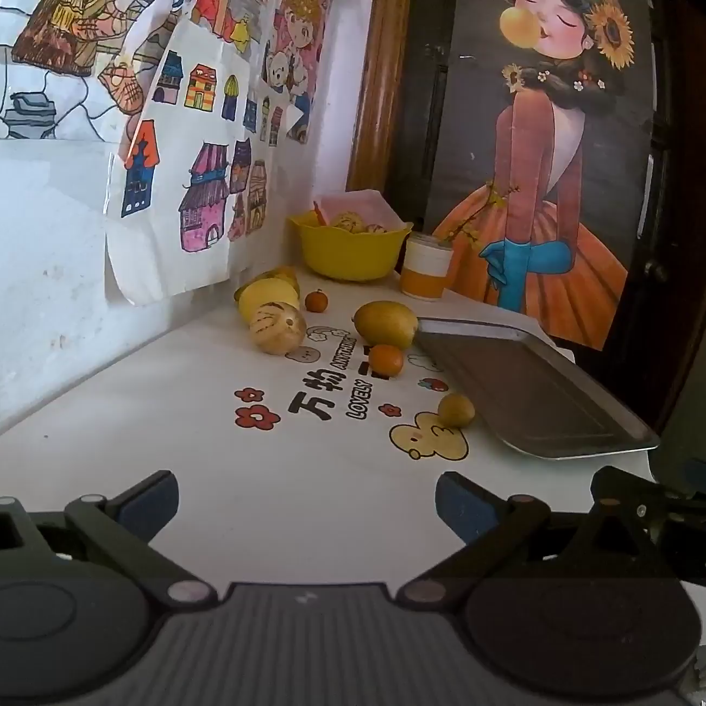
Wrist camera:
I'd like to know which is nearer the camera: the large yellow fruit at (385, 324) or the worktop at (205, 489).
worktop
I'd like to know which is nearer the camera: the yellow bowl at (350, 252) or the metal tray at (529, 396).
metal tray
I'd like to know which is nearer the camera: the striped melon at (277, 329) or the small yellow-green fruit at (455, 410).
small yellow-green fruit
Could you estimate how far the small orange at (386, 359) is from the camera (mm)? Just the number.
358
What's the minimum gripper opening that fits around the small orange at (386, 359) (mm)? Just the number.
33
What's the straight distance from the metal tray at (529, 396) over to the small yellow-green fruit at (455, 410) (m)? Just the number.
0.136
